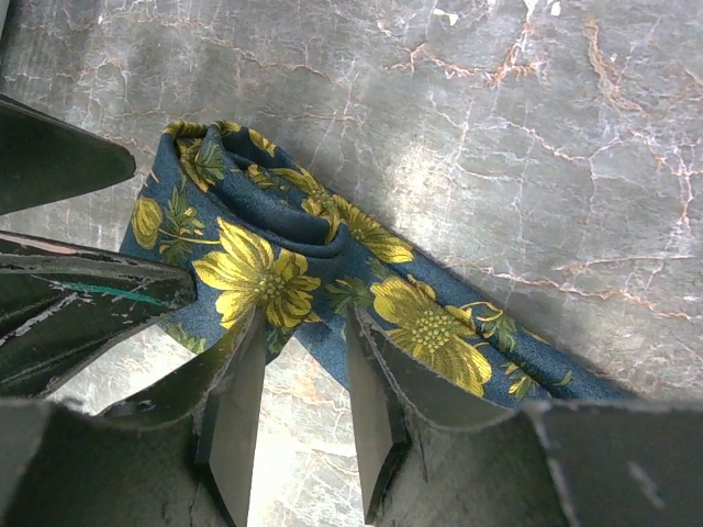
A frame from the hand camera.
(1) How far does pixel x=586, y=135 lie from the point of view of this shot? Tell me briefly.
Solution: 15.4cm.
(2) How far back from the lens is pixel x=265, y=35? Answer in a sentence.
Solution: Its depth is about 19.2cm.
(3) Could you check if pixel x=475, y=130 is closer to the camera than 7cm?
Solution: No
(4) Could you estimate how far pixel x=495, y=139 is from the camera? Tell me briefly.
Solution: 16.4cm from the camera.
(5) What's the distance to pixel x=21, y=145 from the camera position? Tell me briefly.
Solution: Close to 16.7cm.
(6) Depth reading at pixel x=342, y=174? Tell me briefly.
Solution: Depth: 18.5cm.
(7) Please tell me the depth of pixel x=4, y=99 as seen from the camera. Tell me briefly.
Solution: 15.9cm from the camera.
